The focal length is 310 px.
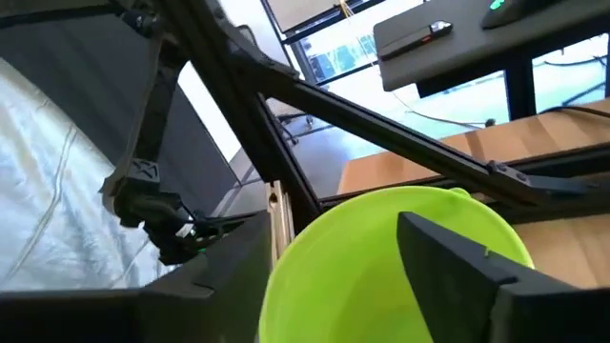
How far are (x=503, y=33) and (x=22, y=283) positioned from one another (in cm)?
189.8

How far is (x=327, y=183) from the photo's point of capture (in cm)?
204.4

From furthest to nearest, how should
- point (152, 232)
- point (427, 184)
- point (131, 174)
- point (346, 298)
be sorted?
point (152, 232)
point (131, 174)
point (427, 184)
point (346, 298)

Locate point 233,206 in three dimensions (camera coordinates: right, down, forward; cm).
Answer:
(-61.0, 27.5, 245.0)

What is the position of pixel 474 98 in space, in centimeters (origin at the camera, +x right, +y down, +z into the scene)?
(110.0, -49.2, 206.7)

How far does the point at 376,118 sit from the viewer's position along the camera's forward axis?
0.271 meters

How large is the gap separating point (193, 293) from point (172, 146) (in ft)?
7.744

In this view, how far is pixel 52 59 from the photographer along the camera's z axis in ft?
5.351

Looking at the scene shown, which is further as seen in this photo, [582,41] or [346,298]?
[582,41]

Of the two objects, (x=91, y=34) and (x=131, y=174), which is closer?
(x=131, y=174)

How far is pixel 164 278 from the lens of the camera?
0.062 meters

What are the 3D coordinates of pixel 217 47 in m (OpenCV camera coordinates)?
(-0.078, -0.104, 0.257)

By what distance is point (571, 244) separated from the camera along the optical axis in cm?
25.4

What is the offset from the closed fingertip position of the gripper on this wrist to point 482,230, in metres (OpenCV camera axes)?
(0.083, 0.013, 0.058)

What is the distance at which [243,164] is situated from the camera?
2.928m

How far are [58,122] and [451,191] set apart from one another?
6.601ft

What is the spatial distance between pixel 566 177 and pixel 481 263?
308mm

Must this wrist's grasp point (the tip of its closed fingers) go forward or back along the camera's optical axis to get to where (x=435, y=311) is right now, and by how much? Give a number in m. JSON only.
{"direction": "back", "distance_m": 0.028}

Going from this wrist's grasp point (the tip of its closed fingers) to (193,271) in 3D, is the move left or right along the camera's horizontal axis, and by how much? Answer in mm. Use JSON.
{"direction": "left", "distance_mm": 35}

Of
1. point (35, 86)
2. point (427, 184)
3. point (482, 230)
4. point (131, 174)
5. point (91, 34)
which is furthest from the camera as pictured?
point (91, 34)

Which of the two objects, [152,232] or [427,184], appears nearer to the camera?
[427,184]

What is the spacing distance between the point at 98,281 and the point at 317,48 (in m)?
2.434

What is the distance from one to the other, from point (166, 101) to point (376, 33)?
2.127 ft

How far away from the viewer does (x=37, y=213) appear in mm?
1425

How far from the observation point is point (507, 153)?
366mm

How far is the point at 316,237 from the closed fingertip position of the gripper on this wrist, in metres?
0.114

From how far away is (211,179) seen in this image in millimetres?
2515
